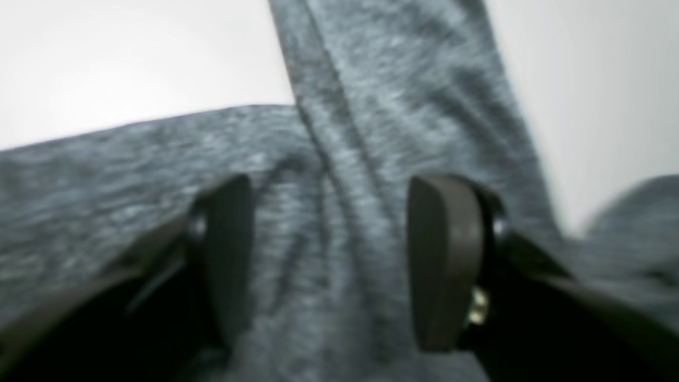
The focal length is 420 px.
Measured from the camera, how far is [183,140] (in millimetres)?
131

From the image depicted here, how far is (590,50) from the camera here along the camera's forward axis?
237mm

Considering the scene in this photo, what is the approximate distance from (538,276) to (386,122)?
0.337ft

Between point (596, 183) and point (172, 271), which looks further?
point (596, 183)

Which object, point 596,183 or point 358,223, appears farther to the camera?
point 596,183

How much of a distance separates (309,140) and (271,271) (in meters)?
0.048

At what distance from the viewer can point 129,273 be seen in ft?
0.233

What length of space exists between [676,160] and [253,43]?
25.8 centimetres

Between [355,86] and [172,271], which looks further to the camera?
[355,86]

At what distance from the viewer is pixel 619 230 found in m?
0.204

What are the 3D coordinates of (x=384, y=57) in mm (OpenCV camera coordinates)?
(18, -53, 172)

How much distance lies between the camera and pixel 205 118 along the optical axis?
135mm

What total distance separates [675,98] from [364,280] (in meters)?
0.257

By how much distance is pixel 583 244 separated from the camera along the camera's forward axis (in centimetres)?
19.3

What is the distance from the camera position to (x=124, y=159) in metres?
0.123

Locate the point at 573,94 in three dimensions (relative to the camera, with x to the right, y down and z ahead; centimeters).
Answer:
(12.3, -5.0, 22.4)

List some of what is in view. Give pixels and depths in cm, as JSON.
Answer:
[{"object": "white table", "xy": [29, 46], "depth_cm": 12.1}]

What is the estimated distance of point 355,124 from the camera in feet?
0.519
